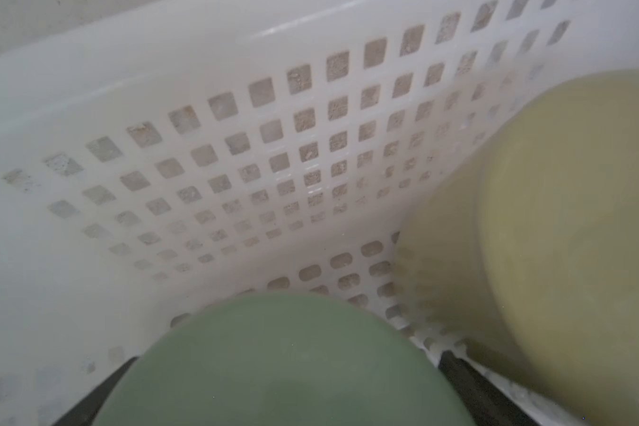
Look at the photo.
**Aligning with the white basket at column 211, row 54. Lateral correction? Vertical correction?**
left by 19 millimetres; up by 81 millimetres

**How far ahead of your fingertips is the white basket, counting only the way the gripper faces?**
11 millimetres

